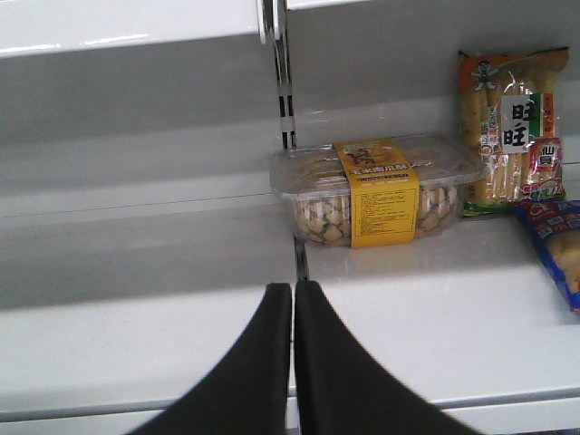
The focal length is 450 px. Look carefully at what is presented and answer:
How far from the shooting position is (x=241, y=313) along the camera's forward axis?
447mm

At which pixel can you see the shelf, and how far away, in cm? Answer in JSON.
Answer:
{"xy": [408, 300], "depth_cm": 43.4}

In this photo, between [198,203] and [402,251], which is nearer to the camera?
[402,251]

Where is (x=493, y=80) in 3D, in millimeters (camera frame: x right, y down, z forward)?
(244, -149, 533)

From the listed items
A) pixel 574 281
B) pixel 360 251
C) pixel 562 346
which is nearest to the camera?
pixel 562 346

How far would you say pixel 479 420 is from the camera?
0.331 meters

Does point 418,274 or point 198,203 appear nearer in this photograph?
point 418,274

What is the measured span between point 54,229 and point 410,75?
55.8 cm

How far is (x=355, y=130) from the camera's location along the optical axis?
618 mm

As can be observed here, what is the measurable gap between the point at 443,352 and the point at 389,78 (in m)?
0.358

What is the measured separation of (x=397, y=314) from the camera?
1.377ft

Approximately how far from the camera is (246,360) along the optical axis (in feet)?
0.253

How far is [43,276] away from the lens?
553 mm

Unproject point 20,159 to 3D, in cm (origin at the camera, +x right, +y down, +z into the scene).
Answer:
(-38.3, -6.5, 63.3)

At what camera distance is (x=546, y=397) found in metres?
0.333

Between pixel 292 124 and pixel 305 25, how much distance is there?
0.128 m

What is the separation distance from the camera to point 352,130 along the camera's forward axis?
0.617 meters

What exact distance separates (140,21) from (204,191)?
44.7cm
